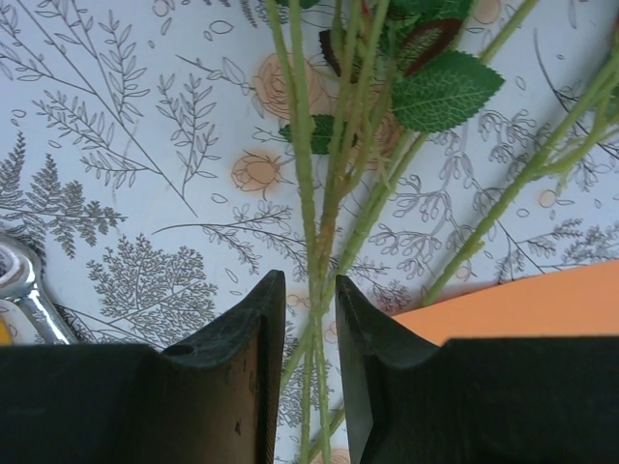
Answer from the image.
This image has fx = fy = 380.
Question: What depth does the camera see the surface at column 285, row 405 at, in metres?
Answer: The surface at column 285, row 405 sits about 0.216 metres away.

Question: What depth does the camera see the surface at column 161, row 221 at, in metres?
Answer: The surface at column 161, row 221 sits about 0.175 metres away.

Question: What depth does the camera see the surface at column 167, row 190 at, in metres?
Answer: The surface at column 167, row 190 sits about 0.171 metres away.

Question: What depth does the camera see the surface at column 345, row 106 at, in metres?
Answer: The surface at column 345, row 106 sits about 0.156 metres away.

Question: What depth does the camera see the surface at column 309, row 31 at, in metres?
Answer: The surface at column 309, row 31 sits about 0.154 metres away.

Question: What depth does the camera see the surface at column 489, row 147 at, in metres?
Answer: The surface at column 489, row 147 sits about 0.176 metres away.

